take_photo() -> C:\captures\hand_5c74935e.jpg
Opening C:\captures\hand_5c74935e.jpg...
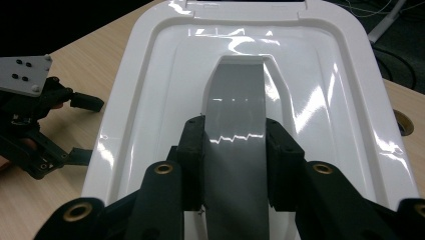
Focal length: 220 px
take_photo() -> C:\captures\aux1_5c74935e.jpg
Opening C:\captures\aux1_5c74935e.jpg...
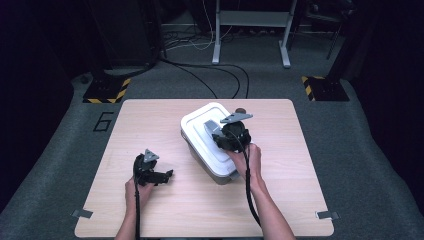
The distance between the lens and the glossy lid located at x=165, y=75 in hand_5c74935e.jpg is 15.1 centimetres.
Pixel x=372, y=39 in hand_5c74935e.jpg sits 141.7 centimetres from the camera.
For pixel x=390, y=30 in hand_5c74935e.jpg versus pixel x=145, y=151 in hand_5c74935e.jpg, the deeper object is pixel x=390, y=30 in hand_5c74935e.jpg.
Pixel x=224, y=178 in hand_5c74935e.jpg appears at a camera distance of 7.7 centimetres.
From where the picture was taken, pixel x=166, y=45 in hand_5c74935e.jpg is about 16.4 centimetres away.
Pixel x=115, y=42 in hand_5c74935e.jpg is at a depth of 43.6 centimetres.
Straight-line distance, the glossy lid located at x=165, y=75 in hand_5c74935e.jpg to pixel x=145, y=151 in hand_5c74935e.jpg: 6.0 centimetres.
